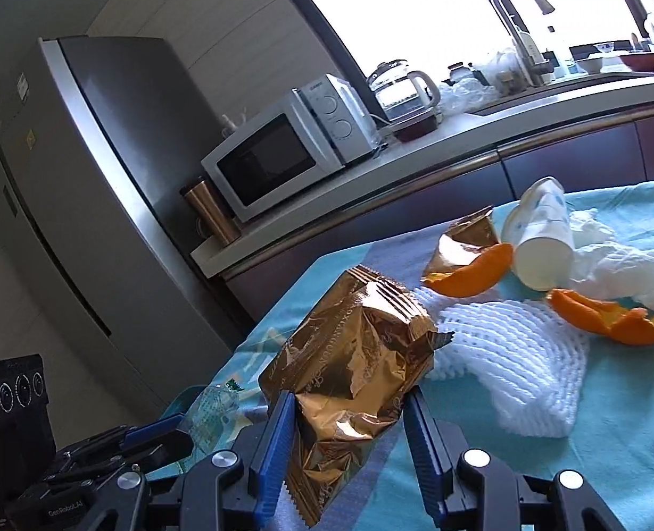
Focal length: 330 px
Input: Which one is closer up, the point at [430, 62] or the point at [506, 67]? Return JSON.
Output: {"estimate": "point at [506, 67]"}
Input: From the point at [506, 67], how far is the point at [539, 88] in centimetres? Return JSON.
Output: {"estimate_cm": 13.1}
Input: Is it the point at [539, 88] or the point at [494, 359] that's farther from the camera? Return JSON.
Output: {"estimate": "point at [539, 88]"}
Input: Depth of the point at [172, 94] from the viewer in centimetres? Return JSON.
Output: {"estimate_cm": 99.3}
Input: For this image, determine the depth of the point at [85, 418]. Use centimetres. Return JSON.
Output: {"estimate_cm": 105.2}
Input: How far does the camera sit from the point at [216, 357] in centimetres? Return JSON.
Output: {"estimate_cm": 86.1}
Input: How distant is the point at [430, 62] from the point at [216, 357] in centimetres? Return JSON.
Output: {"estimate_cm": 127.0}
